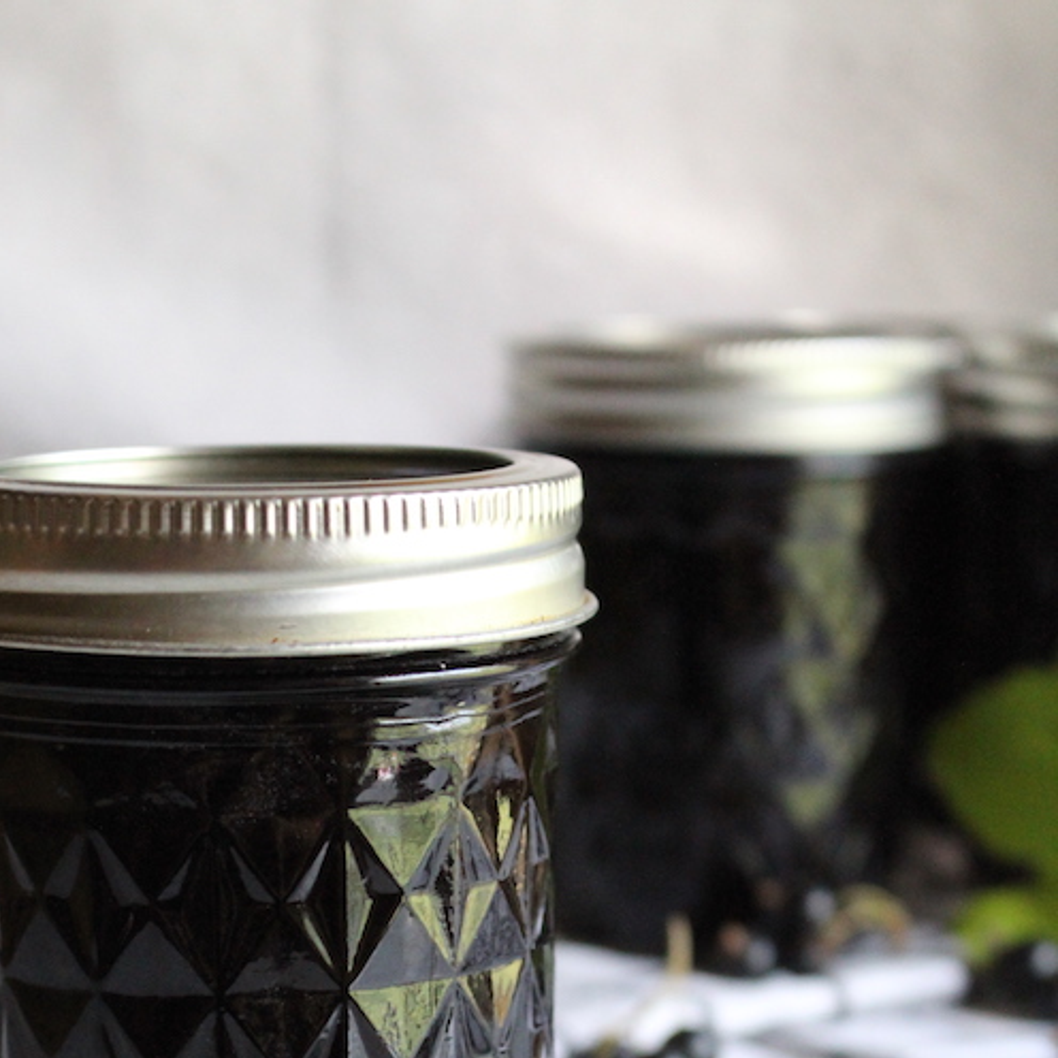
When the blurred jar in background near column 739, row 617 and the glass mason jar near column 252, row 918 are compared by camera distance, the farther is the blurred jar in background.
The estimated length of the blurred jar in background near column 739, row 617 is 3.9 inches.
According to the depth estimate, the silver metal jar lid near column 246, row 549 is 13.0 inches from the camera.
